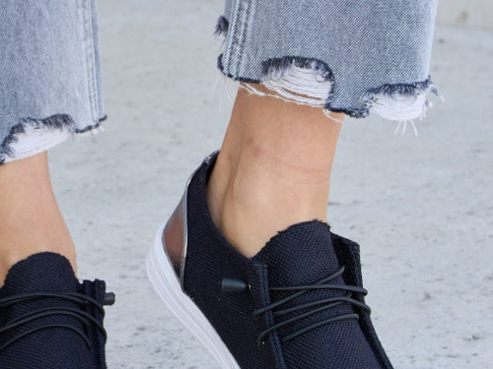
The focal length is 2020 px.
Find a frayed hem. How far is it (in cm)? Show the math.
Location: (321, 85)
Edge pixels: (218, 64), (428, 108)
Size in the image = √((428 - 218)² + (108 - 64)²) = 215 px
True size ≈ 11.3 cm
Distance from the camera = focal length × true size / size in the image = 2020 × 11.3 / 215 = 106.2 cm
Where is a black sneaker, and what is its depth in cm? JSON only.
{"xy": [307, 368], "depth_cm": 106.8}
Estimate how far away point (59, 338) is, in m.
1.13
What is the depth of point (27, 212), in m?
1.16
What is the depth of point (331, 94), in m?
1.06
